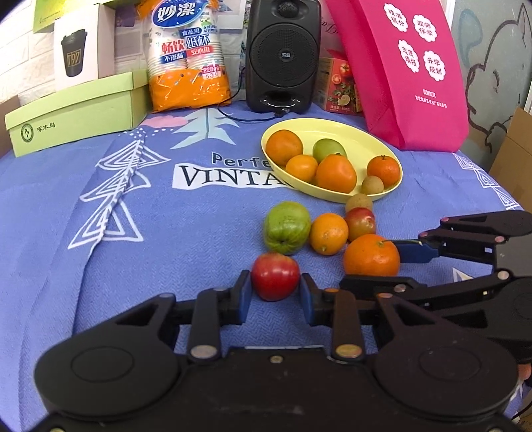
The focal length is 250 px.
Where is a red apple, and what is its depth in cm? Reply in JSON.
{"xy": [274, 272], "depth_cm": 14.4}
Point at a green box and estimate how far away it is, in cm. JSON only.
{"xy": [111, 104], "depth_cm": 28.7}
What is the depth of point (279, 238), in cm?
17.9
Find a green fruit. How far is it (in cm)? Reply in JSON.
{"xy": [287, 224], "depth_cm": 17.8}
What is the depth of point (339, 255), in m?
0.194
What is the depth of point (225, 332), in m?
0.133
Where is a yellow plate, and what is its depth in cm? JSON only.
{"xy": [361, 146], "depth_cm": 35.1}
